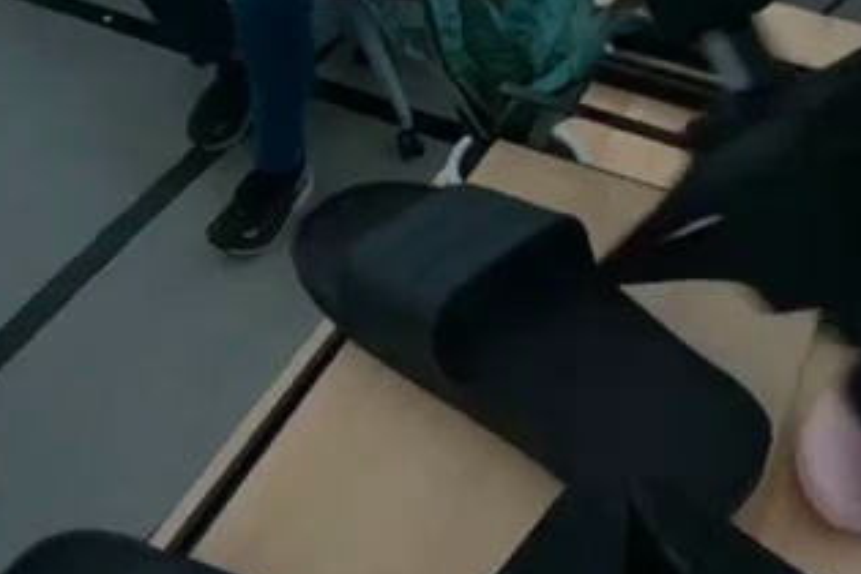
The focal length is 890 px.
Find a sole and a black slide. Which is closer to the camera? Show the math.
Sole: pixel (250, 250), depth: about 170.7 cm
Black slide: pixel (452, 274), depth: about 36.3 cm
Depths: 36.3 < 170.7
Closer: black slide
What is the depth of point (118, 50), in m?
2.12
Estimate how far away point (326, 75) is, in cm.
207.0
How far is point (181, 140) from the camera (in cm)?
192.8
